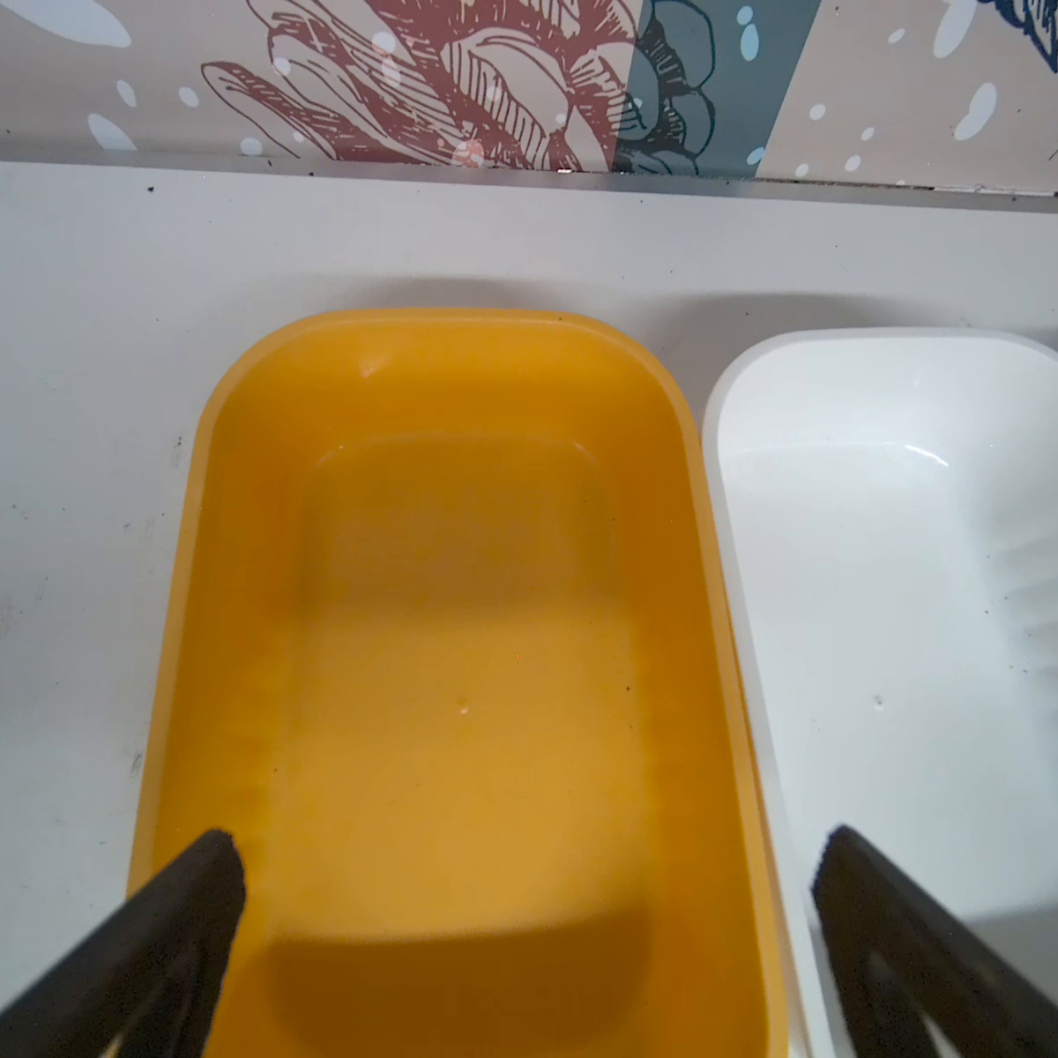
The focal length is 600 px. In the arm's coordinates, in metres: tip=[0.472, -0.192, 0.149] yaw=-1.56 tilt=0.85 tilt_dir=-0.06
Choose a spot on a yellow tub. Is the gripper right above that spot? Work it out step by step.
Yellow tub: pixel (449, 718)
Spot straight below the gripper: (489, 811)
Error right in the picture ~ -0.015 m
Error up in the picture ~ 0.030 m
Picture right, in the arm's axes = (cos(yaw), sin(yaw)) = (cos(-1.56), sin(-1.56)) = (0.011, -1.000)
Picture up, in the arm's axes = (-sin(yaw), cos(yaw)) = (1.000, 0.011)
Move = error right * picture right + error up * picture up = -0.015 * (0.011, -1.000) + 0.030 * (1.000, 0.011) = (0.030, 0.015) m
New position = tip + move = (0.472, -0.192) + (0.030, 0.015) = (0.502, -0.177) m
Distance to move = sqrt(0.030**2 + 0.015**2) = 0.034 m
Lined up (within 0.02 m)? 0.034 >= 0.02, so no
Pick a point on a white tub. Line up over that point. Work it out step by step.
White tub: pixel (1001, 699)
Spot straight below the gripper: (489, 811)
Error right in the picture ~ 0.207 m
Error up in the picture ~ 0.037 m
Picture right, in the arm's axes = (cos(yaw), sin(yaw)) = (cos(-1.56), sin(-1.56)) = (0.011, -1.000)
Picture up, in the arm's axes = (-sin(yaw), cos(yaw)) = (1.000, 0.011)
Move = error right * picture right + error up * picture up = 0.207 * (0.011, -1.000) + 0.037 * (1.000, 0.011) = (0.039, -0.207) m
New position = tip + move = (0.472, -0.192) + (0.039, -0.207) = (0.511, -0.399) m
Distance to move = sqrt(0.039**2 + (-0.207)**2) = 0.211 m
Lined up to begin with (within 0.02 m)? 0.211 >= 0.02, so no
